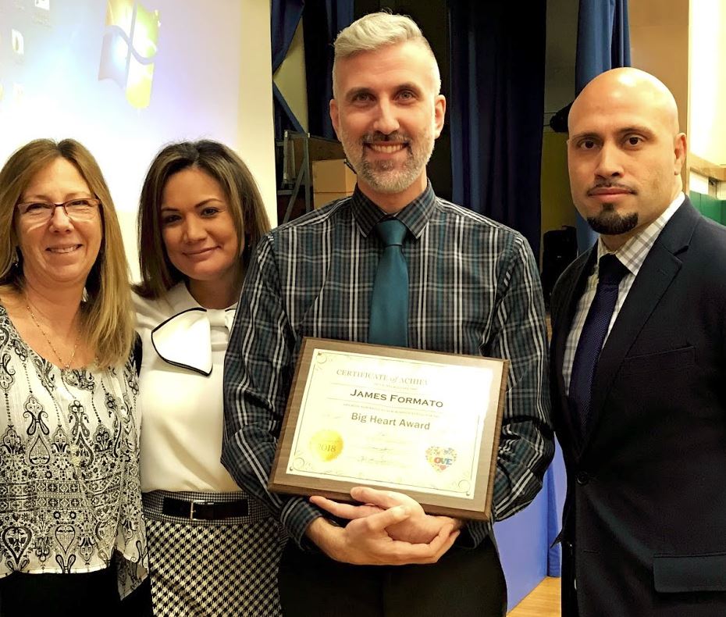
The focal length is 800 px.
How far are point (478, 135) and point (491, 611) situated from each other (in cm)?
344

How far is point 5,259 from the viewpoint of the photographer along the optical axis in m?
1.69

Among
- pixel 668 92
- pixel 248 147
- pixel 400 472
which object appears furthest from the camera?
pixel 248 147

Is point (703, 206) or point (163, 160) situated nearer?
point (163, 160)

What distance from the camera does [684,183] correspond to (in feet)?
12.1

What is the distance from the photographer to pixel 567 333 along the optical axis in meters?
1.75

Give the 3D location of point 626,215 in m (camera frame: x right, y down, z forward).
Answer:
(0.53, -0.19, 1.60)

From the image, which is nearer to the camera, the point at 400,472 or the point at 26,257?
the point at 400,472

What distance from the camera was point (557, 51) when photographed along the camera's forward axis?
5.04 meters

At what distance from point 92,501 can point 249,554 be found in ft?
1.15

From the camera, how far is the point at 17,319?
1.67 metres

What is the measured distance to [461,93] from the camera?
451cm

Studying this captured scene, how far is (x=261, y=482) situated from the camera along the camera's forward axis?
144cm

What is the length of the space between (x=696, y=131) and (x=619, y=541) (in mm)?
3081

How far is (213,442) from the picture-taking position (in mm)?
1746

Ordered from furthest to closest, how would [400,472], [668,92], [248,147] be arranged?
[248,147] → [668,92] → [400,472]

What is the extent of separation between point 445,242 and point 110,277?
77 centimetres

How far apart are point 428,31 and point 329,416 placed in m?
4.07

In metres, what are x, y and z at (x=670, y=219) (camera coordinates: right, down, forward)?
(0.61, -0.18, 1.60)

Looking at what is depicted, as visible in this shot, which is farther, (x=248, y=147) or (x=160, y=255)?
(x=248, y=147)

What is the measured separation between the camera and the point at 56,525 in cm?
158

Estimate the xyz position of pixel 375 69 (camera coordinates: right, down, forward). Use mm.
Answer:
(23, -448, 1510)

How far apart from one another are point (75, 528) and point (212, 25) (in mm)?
2697
